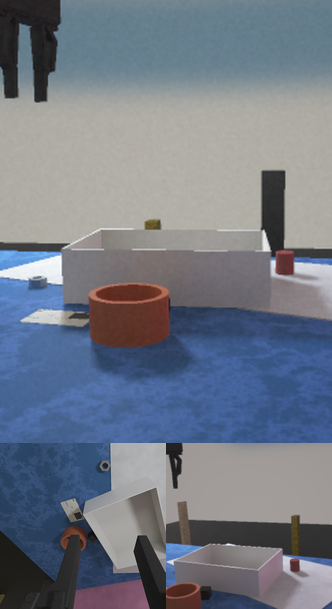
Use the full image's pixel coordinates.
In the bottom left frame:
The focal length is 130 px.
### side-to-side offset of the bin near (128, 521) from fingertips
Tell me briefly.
4.0 in right, more or less.

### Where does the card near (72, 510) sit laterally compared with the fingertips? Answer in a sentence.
My estimate is 3.7 in left.

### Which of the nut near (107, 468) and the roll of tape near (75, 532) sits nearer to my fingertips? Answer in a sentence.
The nut is the closer one.

